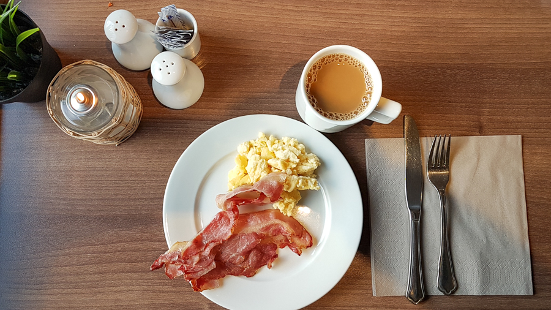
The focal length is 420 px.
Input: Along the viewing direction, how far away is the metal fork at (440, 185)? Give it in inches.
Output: 20.0
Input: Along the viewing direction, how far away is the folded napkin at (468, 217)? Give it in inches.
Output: 20.1
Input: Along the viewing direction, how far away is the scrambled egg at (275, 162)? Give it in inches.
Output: 18.8
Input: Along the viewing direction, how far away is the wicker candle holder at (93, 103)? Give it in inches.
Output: 18.0
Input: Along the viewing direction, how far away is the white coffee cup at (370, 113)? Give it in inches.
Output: 17.6
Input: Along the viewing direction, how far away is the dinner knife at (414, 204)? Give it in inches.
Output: 19.8
